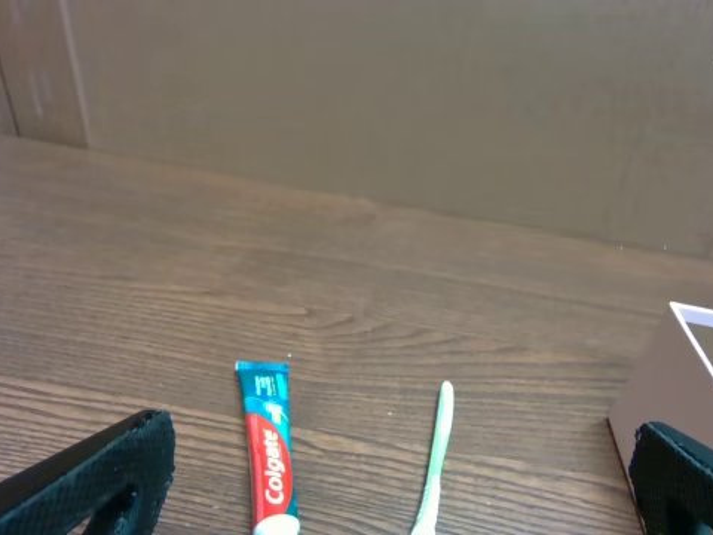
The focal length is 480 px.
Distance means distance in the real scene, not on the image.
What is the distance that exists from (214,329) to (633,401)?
0.298m

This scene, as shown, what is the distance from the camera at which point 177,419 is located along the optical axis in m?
0.298

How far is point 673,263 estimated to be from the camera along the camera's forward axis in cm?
55.8

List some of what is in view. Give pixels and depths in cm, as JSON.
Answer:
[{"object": "toothpaste", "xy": [266, 445], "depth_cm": 26.4}]

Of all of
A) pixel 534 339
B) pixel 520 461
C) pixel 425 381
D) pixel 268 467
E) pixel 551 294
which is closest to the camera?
pixel 268 467

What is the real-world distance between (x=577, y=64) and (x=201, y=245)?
1.418 ft

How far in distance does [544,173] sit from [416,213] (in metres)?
0.162

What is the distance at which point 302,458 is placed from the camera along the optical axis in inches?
11.12

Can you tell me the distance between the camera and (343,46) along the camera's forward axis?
529 millimetres

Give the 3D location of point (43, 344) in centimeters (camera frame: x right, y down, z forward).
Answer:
(-20.8, 5.1, 34.1)

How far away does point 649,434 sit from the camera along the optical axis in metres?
0.085

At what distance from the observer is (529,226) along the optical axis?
600 millimetres

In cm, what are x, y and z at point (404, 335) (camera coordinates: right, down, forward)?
(4.0, 5.5, 38.9)

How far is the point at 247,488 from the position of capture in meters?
0.263

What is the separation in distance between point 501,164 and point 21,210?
506 mm

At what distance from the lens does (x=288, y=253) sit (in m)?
0.479

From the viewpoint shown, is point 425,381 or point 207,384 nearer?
point 207,384

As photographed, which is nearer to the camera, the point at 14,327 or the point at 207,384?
the point at 207,384
